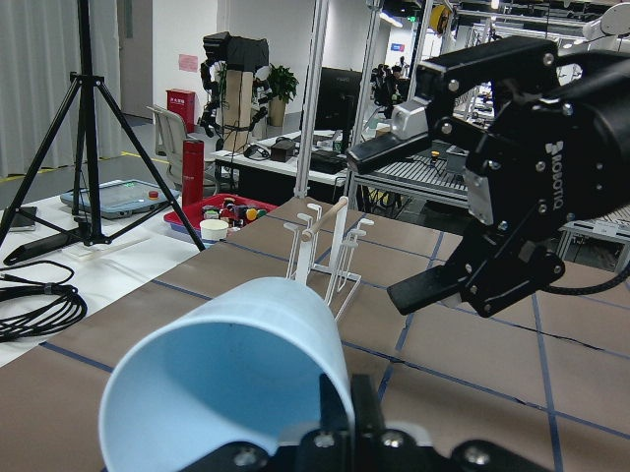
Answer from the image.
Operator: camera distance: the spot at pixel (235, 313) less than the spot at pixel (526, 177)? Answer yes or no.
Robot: Yes
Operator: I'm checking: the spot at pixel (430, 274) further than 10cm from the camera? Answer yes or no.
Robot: Yes
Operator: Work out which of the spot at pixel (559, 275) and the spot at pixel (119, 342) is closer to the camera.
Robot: It's the spot at pixel (559, 275).
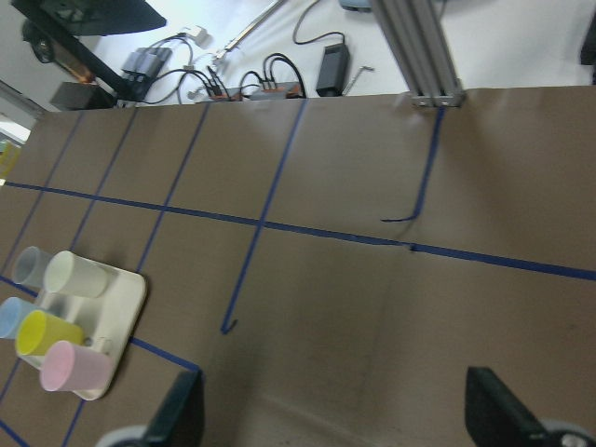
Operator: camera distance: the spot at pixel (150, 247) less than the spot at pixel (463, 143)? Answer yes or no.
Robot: No
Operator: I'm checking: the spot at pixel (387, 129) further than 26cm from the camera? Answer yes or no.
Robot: Yes
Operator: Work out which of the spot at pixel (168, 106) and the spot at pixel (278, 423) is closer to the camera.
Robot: It's the spot at pixel (278, 423).
